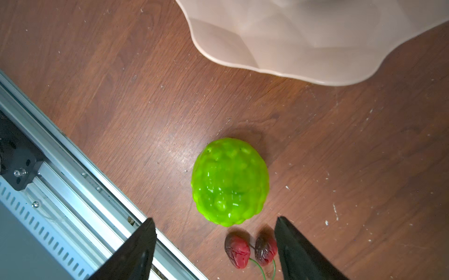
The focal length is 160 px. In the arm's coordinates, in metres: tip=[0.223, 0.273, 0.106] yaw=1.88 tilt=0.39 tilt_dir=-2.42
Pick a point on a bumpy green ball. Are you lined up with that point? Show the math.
Bumpy green ball: at (230, 181)
Spot straight below the gripper: (220, 199)
Offset right in the image ~ 0.007 m
Offset up in the image ~ 0.013 m
Image right, in the arm's axes = (cos(yaw), sin(yaw)) = (cos(1.88), sin(1.88)) = (-0.304, 0.953)
Image up, in the arm's axes = (-sin(yaw), cos(yaw)) = (-0.953, -0.304)
Move = offset right * image right + offset up * image up = 0.007 * (-0.304, 0.953) + 0.013 * (-0.953, -0.304) = (-0.015, 0.003) m
Target = tip + move = (0.223, 0.273) + (-0.015, 0.003) = (0.208, 0.276) m
Distance to move = sqrt((-0.015)**2 + 0.003**2) = 0.015 m
Lined up (within 0.02 m)? 0.015 < 0.02, so yes
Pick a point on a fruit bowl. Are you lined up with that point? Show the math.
Fruit bowl: at (303, 36)
Spot straight below the gripper: (220, 199)
Offset right in the image ~ 0.071 m
Offset up in the image ~ 0.131 m
Image right, in the arm's axes = (cos(yaw), sin(yaw)) = (cos(1.88), sin(1.88)) = (-0.304, 0.953)
Image up, in the arm's axes = (-sin(yaw), cos(yaw)) = (-0.953, -0.304)
Move = offset right * image right + offset up * image up = 0.071 * (-0.304, 0.953) + 0.131 * (-0.953, -0.304) = (-0.146, 0.028) m
Target = tip + move = (0.223, 0.273) + (-0.146, 0.028) = (0.077, 0.301) m
Distance to move = sqrt((-0.146)**2 + 0.028**2) = 0.149 m
Lined up (within 0.02 m)? 0.149 >= 0.02, so no
